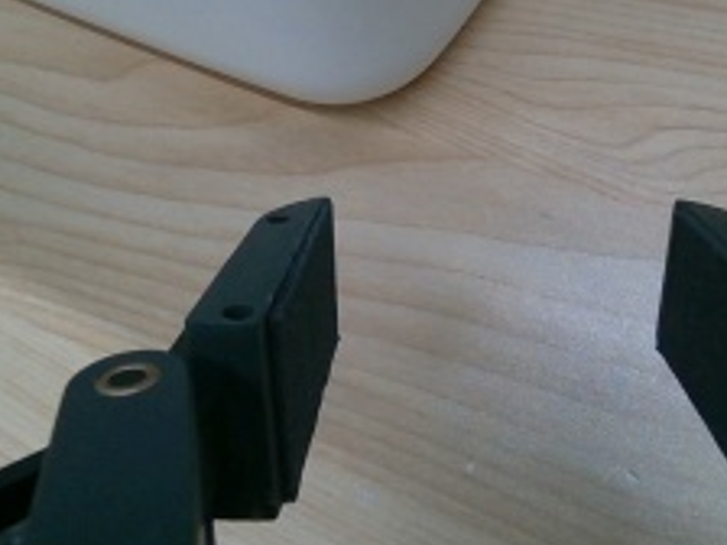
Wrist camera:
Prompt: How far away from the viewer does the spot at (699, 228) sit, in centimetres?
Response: about 9.0 cm

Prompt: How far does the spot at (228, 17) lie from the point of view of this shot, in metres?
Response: about 0.171 m

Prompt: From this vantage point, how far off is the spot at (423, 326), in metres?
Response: about 0.164 m

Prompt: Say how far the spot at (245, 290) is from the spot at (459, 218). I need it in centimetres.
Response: about 10.1 cm

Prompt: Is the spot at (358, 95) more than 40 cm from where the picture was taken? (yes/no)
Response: no

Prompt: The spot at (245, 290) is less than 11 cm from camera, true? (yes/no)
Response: yes

